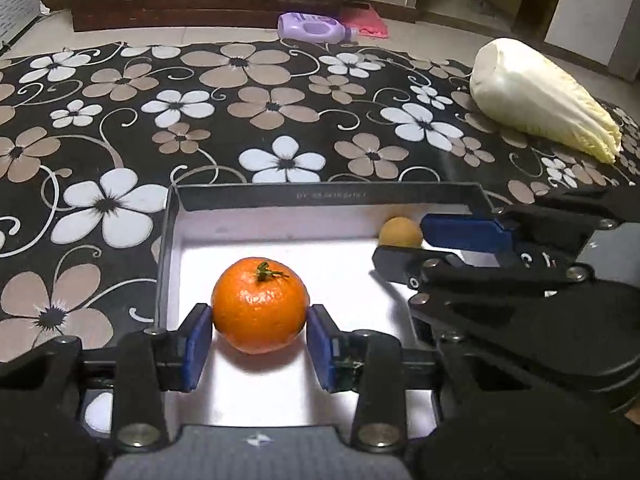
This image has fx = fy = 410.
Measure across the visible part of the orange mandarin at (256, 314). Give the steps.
Actual size ≈ 3.9 cm
Endpoints: (248, 354), (269, 259)
Apparent size = √((269 - 248)² + (354 - 259)²) = 97 px
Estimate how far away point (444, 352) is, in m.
0.09
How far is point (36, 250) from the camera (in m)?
0.21
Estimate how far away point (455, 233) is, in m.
0.19
